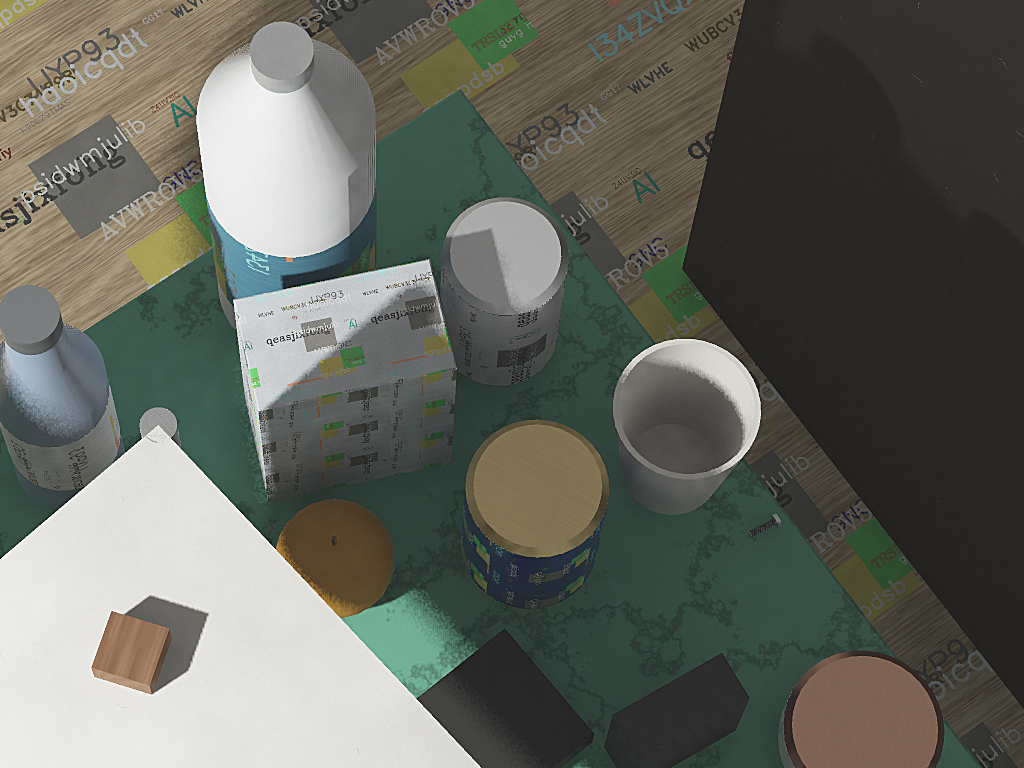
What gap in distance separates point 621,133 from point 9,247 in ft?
1.578

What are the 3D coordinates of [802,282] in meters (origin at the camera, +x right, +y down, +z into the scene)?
(0.204, -0.071, 2.379)

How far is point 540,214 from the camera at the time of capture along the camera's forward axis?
177.4 cm

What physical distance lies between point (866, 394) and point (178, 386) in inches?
27.15

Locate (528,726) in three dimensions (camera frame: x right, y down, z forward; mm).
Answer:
(9, 181, 1788)

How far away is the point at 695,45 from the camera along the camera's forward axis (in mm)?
2671

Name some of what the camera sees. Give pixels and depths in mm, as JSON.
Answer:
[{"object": "bottle", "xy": [53, 399], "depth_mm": 1689}, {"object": "can", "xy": [503, 289], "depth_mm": 1759}]

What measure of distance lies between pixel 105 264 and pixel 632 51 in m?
0.446

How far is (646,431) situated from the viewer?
186.1 centimetres

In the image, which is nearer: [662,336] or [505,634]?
[505,634]

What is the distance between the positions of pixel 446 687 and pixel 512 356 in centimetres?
18.1

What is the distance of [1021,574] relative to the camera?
233.6cm

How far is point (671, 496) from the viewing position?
1.799 meters

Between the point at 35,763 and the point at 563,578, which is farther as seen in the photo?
the point at 563,578

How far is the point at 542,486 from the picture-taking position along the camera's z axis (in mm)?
1738

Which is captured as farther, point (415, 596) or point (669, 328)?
point (669, 328)

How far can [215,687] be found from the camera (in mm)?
1513

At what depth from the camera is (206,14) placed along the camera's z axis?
266.4 cm
